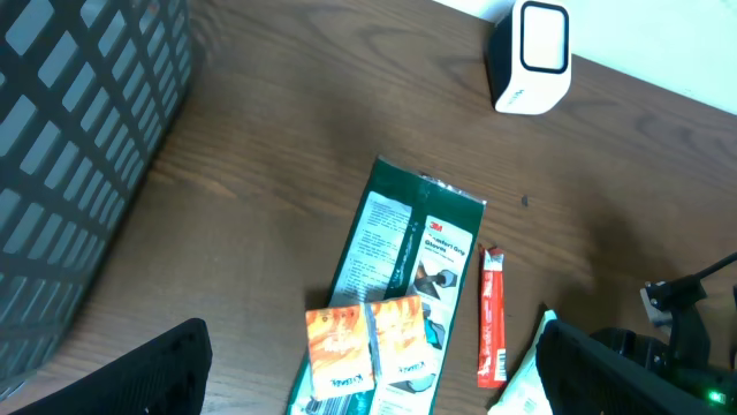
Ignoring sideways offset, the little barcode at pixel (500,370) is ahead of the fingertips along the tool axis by 0.210 m.
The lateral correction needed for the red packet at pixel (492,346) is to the right.
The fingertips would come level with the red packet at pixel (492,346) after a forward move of 0.223 m.
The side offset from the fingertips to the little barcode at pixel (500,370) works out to 0.137 m right.
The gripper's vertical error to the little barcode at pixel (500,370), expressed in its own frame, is 0.258 m down.
